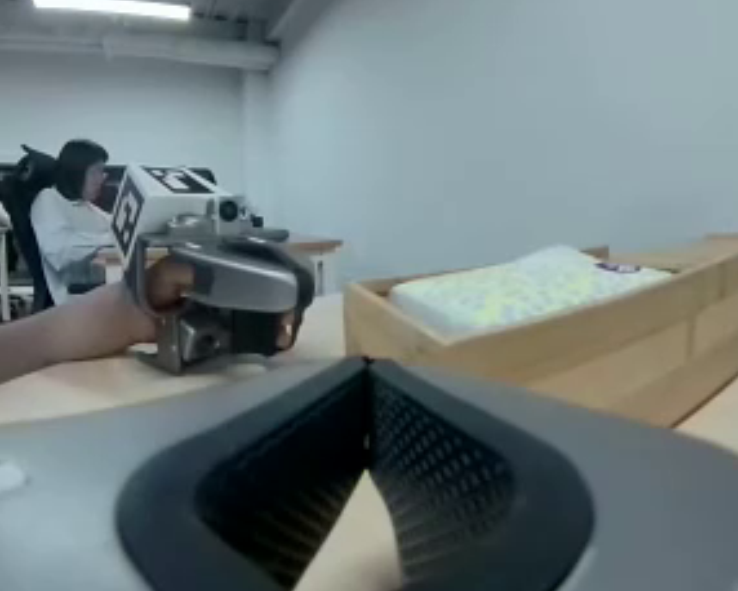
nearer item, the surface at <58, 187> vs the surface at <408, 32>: surface at <58, 187>
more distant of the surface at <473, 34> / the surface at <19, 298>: surface at <19, 298>
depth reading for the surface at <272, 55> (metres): 3.08
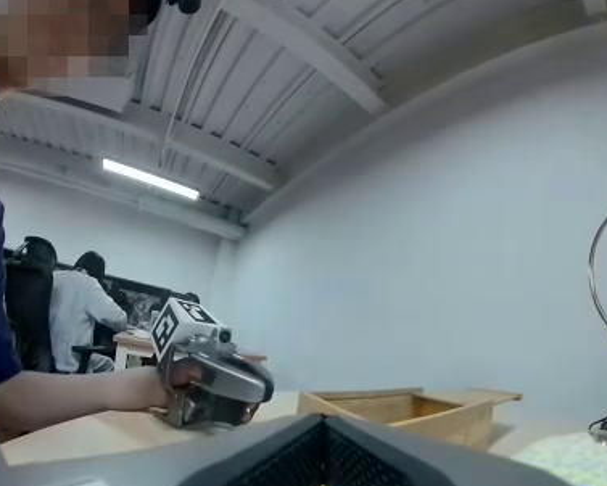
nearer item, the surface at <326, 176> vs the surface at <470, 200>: surface at <470, 200>
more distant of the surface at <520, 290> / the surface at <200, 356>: surface at <520, 290>
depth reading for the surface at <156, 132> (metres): 2.32
